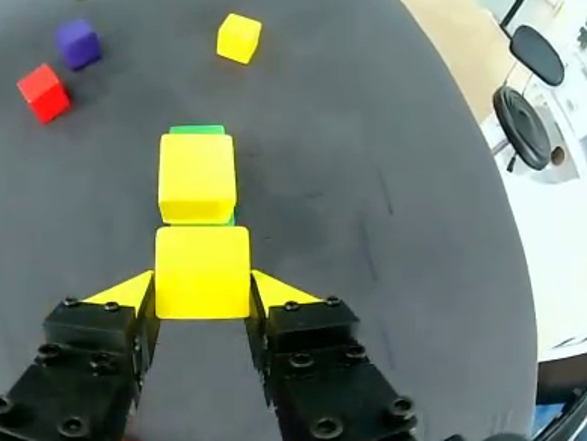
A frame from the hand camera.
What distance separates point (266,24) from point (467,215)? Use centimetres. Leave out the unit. 27.7
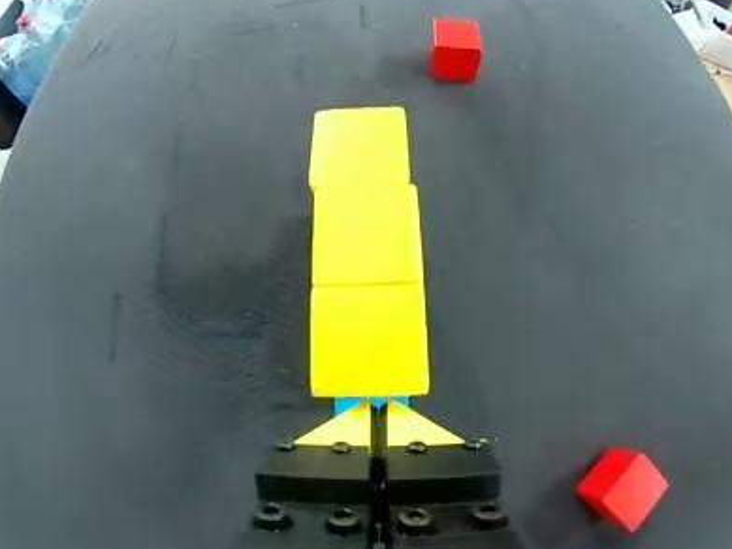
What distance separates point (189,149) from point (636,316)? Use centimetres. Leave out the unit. 29.2
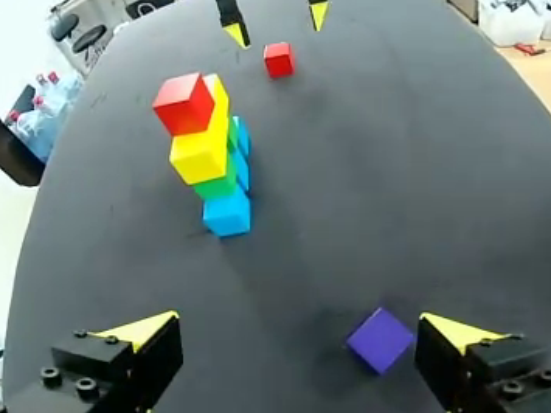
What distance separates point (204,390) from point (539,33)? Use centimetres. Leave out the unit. 223.1
